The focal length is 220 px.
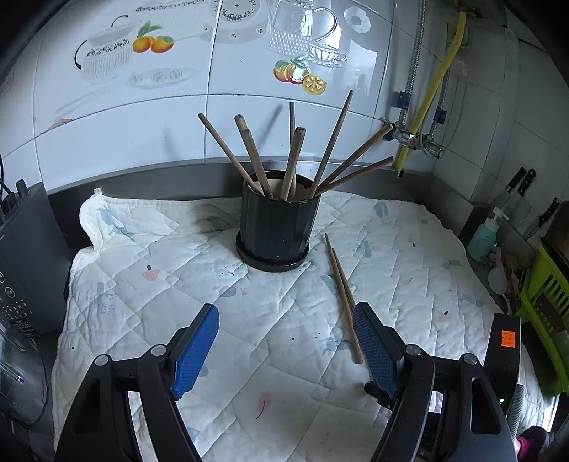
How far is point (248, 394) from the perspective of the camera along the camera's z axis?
0.174m

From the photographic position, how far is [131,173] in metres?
0.259

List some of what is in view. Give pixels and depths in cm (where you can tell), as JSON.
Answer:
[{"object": "green rack", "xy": [547, 284]}, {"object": "black ribbed holder", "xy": [278, 227], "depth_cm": 26.8}, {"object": "dark appliance", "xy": [21, 256]}, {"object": "soap bottle", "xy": [484, 235]}, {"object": "white quilted cloth", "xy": [248, 337], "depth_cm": 22.4}]

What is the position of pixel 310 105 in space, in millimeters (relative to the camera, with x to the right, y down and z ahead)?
(45, -248, 327)

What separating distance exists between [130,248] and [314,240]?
1.029 feet

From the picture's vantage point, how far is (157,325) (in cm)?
20.9

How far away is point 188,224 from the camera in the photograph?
33.9 cm

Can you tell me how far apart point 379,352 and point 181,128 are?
0.359 m

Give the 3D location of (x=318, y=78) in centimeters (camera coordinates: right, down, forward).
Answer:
(5.7, -29.1, 29.3)

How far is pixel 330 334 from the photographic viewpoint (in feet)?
0.792

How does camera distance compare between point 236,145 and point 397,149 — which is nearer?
point 236,145

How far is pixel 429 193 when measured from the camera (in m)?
0.574

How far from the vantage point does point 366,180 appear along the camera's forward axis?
1.477 ft

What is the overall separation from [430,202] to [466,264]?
259 mm

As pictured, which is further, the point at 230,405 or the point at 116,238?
the point at 116,238

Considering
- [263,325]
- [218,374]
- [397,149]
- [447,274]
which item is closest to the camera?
[218,374]

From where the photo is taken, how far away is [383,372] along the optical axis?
0.230 ft

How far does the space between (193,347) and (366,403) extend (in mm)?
199
